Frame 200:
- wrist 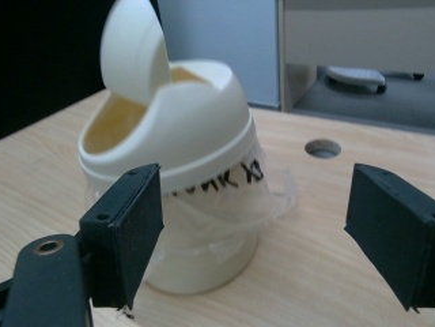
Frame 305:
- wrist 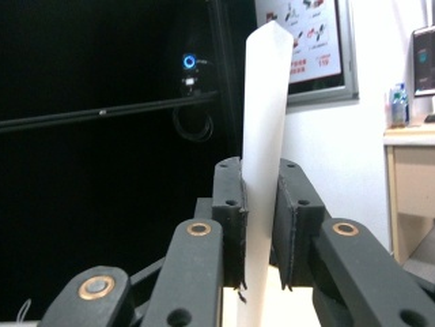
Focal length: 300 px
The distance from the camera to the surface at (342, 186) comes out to 158.4 cm.
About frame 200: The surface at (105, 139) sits 24.8 cm from the camera.
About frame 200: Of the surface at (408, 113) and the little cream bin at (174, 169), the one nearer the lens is the little cream bin at (174, 169).
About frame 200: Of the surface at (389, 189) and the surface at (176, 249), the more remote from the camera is the surface at (176, 249).
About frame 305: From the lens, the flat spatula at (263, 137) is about 8.8 cm away.
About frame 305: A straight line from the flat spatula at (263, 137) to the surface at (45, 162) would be 142.6 cm long.
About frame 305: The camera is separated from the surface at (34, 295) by 129.5 cm.
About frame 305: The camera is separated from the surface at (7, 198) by 121.9 cm.
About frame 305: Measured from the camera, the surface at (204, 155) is 179.1 cm away.
